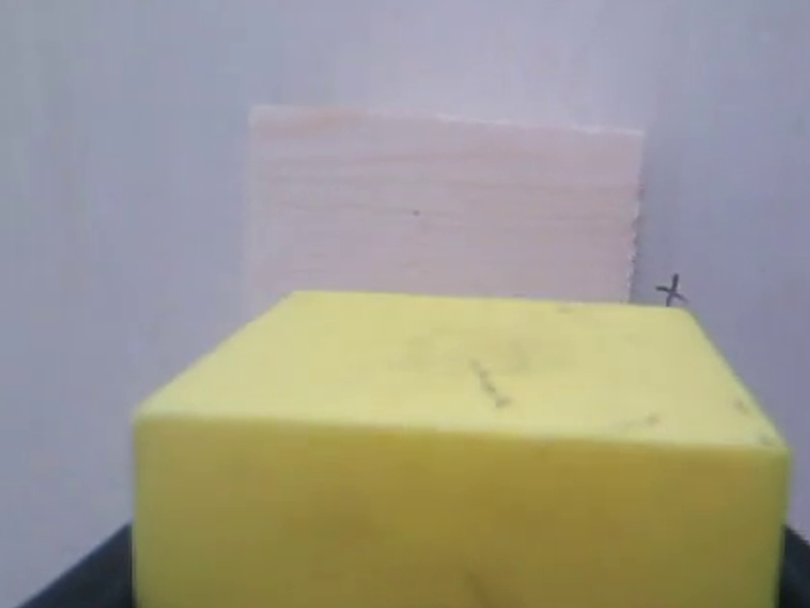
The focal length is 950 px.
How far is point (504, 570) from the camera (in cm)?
8.8
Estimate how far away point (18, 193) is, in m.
0.286
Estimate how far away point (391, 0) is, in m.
0.264
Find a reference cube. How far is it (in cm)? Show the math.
Pixel: (461, 568)
Opposite edges: (136, 556), (779, 556)
Apparent size = 779 - 136 = 643 px
True size ≈ 6.0 cm
Distance from the camera = focal length * true size / apparent size = 950 * 6.0 / 643 = 8.9 cm
